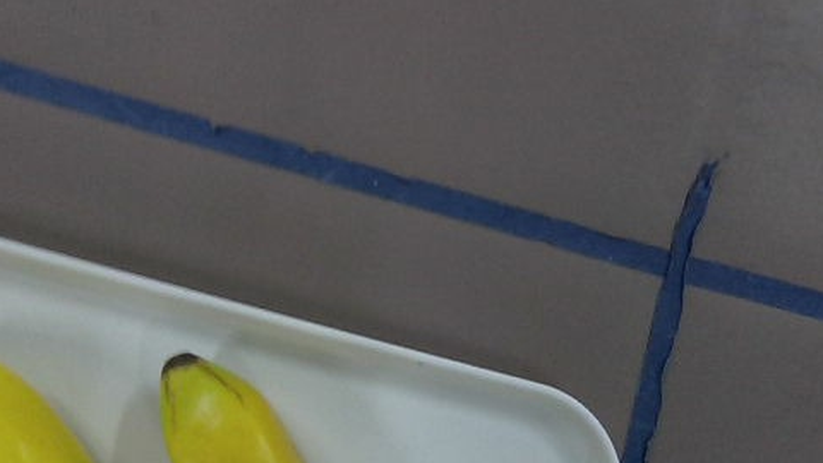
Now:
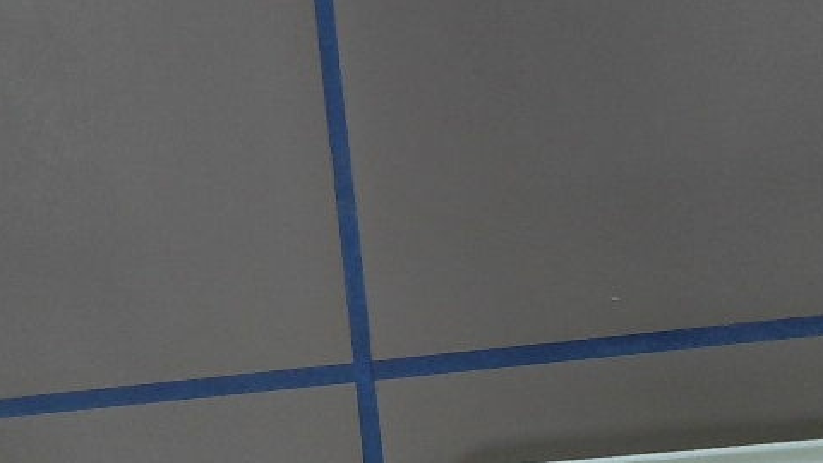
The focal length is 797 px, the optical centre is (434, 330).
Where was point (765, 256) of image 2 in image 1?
[141, 5]
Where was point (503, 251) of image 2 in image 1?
out of view
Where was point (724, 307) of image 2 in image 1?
[54, 49]
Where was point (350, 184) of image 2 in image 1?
out of view
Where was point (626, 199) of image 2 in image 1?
out of view
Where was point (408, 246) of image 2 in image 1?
out of view
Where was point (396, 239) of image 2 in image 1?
out of view
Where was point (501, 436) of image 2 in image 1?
out of view
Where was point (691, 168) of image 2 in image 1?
out of view
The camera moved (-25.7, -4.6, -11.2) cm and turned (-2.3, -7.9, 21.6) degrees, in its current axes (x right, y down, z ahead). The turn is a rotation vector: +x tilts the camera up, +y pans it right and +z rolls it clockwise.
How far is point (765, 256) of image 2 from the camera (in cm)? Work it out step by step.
Same point in image 1: (141, 5)
Lens distortion: small
With the camera's turn undone = (141, 5) rotated by (2.3, 7.9, -21.6) degrees = (155, 92)
Disparity in x = 155 - 765 = -610 px
Pixels from centre = 155 - 434 = -279 px
Depth = (focal length · move right - pixels from centre · move ahead) / disparity = (797 · (-25.7) - (-279) · (-11.2)) / (-610) = (-20482.9 - 3124.8) / (-610) = -23607.7 / (-610) = 38.7 cm
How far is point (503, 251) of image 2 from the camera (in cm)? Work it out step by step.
Same point in image 1: out of view, so can't triangulate
Depth by eye ≈ 39.7 cm
